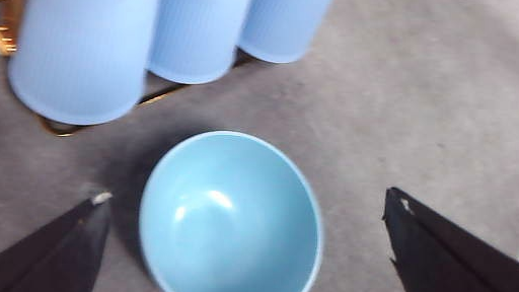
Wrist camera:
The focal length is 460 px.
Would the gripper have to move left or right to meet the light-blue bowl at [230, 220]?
left

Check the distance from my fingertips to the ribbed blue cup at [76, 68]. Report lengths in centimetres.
about 17.4 centimetres

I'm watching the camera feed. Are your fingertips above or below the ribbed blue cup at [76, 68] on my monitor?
below

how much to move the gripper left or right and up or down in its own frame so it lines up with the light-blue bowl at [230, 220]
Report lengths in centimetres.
left by 1.4 centimetres and down by 13.2 centimetres

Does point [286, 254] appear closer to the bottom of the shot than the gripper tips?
yes

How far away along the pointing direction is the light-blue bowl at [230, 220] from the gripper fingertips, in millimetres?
about 175 millimetres

